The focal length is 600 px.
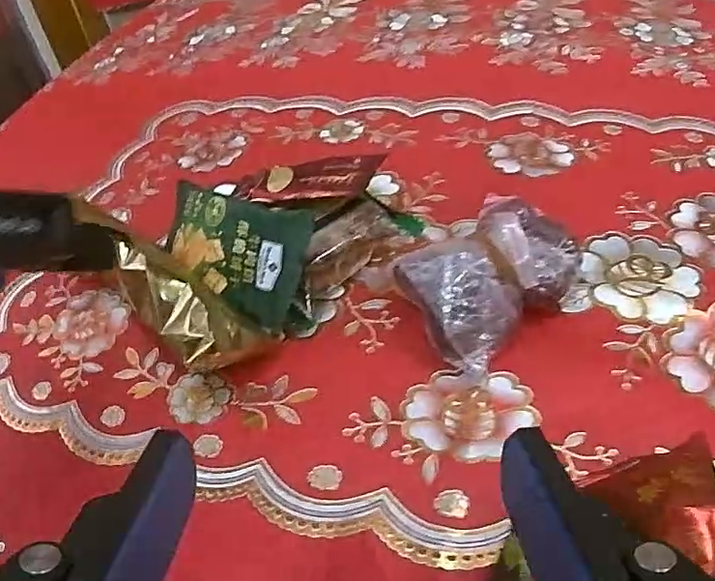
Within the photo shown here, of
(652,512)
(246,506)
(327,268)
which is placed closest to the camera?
(652,512)

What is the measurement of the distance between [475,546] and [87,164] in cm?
37.3

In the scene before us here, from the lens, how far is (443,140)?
0.340 m

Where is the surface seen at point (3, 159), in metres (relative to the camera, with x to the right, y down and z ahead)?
(-0.312, -0.115, 0.451)

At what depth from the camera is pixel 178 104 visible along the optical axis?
0.439 meters

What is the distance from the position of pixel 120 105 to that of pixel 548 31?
359 mm

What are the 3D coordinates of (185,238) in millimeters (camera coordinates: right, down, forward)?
(-84, -26, 285)

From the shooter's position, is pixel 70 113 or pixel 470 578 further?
pixel 70 113

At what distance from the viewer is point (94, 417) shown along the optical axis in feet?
0.814

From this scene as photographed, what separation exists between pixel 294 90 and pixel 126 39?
31.0 cm

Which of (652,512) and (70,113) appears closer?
(652,512)

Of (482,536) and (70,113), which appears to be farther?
(70,113)

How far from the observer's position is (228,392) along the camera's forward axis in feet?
0.807

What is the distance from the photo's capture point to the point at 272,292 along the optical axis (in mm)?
254

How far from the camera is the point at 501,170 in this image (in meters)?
0.313

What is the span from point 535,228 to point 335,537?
0.140 meters

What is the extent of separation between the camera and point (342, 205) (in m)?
0.279

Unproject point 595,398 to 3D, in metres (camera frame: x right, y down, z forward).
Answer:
(0.091, 0.041, 0.213)

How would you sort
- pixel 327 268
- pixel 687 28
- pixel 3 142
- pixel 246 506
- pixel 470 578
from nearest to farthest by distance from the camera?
pixel 470 578 → pixel 246 506 → pixel 327 268 → pixel 687 28 → pixel 3 142

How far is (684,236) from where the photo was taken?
25.7cm

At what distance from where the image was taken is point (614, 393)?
0.212 meters

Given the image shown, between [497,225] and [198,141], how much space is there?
245mm

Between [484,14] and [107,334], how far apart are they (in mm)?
390
